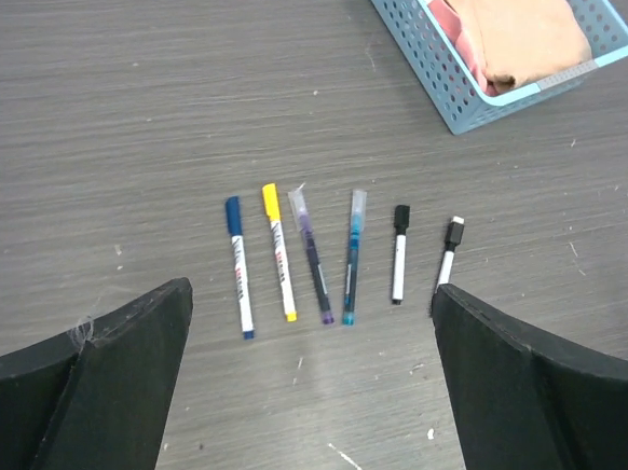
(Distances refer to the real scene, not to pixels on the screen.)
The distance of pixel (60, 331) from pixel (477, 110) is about 0.45 metres.
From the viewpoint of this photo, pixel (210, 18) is 0.50 metres away.
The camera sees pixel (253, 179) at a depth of 0.44 metres.
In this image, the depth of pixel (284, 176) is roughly 0.45 metres.
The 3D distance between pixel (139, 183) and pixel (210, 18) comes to 0.22 metres.
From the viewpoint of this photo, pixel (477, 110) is 0.43 metres away.
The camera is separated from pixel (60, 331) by 0.38 metres.
